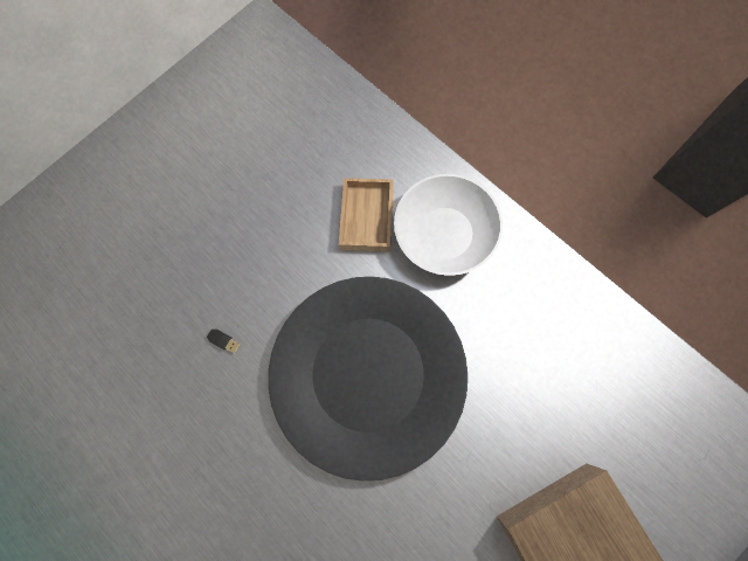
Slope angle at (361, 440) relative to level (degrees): 20
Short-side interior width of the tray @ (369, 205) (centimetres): 5
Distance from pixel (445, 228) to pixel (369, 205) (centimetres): 10
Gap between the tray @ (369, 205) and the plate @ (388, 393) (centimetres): 4
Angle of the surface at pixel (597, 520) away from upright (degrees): 90
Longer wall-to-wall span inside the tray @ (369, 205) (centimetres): 8
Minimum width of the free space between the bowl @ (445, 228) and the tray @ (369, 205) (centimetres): 1
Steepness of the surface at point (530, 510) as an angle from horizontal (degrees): 89
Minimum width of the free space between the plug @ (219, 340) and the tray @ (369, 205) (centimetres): 16
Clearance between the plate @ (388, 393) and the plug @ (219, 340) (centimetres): 5
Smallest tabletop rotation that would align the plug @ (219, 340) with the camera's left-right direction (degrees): 28
